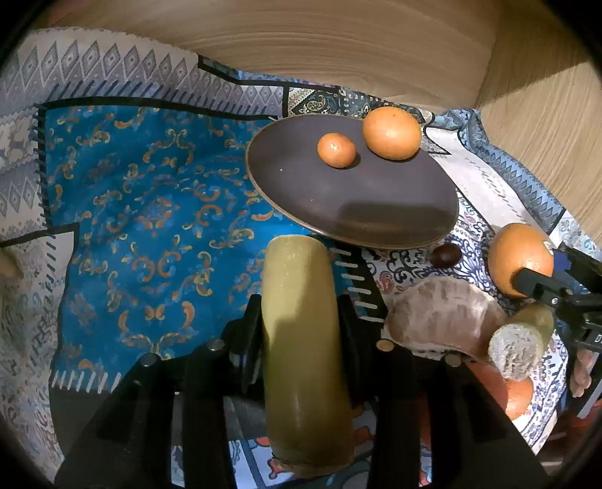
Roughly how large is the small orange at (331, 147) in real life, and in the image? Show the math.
Physical size ~ 3.4 cm
Endpoints: (318, 141), (354, 159)
Apparent size = sqrt((354 - 318)**2 + (159 - 141)**2) = 40 px
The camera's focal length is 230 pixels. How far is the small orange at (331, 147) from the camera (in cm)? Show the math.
Distance from the camera = focal length * physical size / apparent size = 230 * 3.4 / 40 = 19.6 cm
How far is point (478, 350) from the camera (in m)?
0.098
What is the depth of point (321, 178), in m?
0.189
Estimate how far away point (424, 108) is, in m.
0.312
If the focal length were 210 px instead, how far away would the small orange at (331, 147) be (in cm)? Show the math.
Distance from the camera = focal length * physical size / apparent size = 210 * 3.4 / 40 = 17.9 cm
